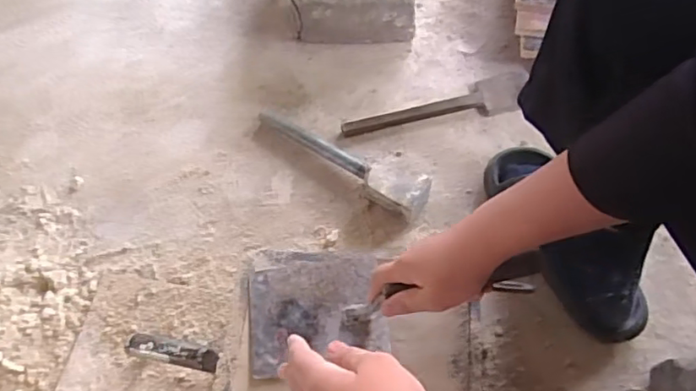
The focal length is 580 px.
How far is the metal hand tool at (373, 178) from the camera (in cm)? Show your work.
Edge pixels: (259, 121), (430, 190)
Physical size across the line of sight ≈ 24.4 cm
Apparent size = √((430 − 259)² + (190 − 121)²) = 184 px
Distance = focal length × physical size ÷ apparent size = 580 × 24.4 ÷ 184 = 76.9 cm
